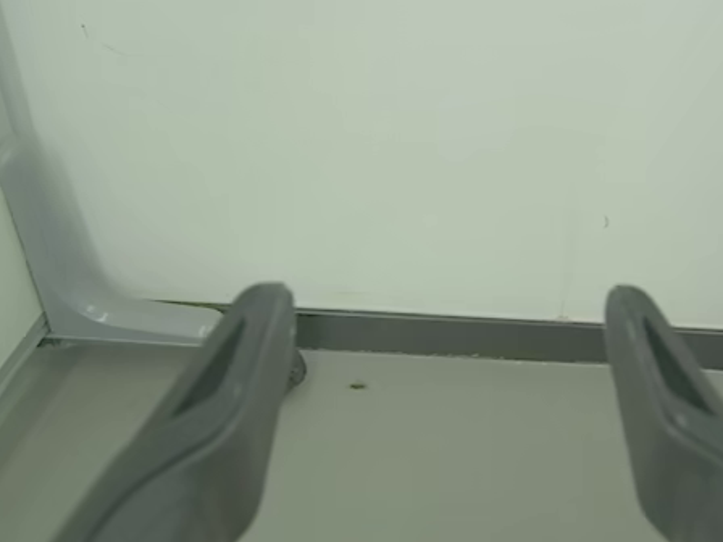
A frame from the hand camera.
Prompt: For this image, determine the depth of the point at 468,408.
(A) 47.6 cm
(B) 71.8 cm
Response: B

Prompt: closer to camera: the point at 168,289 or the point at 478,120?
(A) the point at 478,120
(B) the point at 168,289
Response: A

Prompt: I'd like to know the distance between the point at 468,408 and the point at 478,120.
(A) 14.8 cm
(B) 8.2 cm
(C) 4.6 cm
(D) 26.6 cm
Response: D

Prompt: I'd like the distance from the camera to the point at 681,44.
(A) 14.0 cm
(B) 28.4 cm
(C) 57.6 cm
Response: C

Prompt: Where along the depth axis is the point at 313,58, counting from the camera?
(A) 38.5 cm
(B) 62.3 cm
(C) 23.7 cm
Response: B

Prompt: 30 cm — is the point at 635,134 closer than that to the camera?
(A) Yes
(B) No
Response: B

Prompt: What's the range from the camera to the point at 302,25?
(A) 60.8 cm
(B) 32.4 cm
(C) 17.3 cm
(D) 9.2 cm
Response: A

